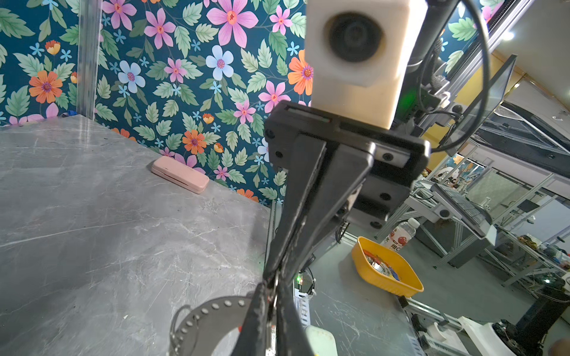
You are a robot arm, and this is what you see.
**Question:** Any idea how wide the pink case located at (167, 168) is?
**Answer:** approx. 7 cm

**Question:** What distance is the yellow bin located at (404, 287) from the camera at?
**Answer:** approx. 66 cm

